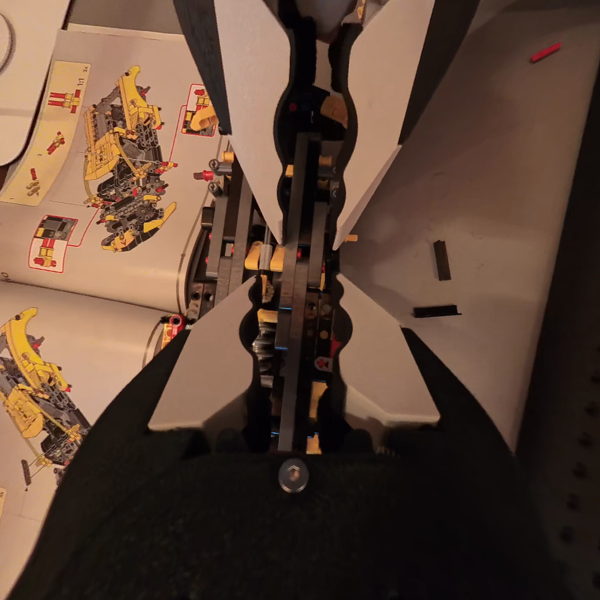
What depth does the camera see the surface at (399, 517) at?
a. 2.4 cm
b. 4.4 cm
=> b
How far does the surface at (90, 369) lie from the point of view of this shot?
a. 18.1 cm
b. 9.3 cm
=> a
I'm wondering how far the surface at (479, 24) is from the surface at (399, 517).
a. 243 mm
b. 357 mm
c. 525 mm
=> b
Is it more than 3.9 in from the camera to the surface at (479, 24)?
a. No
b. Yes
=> b
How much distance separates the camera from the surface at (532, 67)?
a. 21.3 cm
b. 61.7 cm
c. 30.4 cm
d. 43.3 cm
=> a
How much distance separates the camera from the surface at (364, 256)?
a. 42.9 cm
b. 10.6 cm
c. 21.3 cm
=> c
